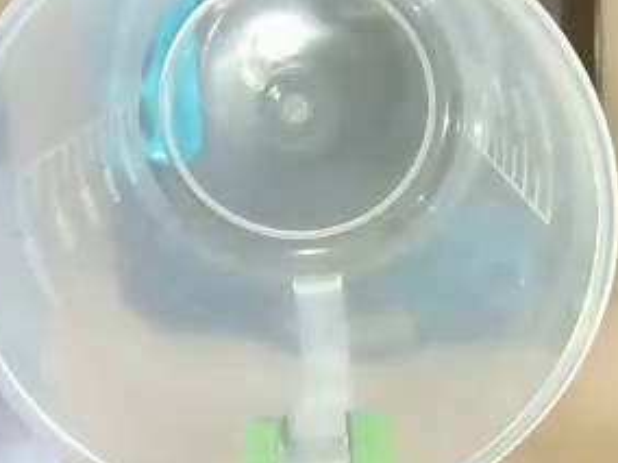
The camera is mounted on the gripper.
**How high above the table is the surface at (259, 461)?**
35cm

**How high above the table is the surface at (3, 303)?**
36cm

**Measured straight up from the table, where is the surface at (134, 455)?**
36cm

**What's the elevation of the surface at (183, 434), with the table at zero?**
35cm

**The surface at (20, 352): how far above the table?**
36cm

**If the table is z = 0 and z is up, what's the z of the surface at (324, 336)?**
31cm

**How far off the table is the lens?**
45cm

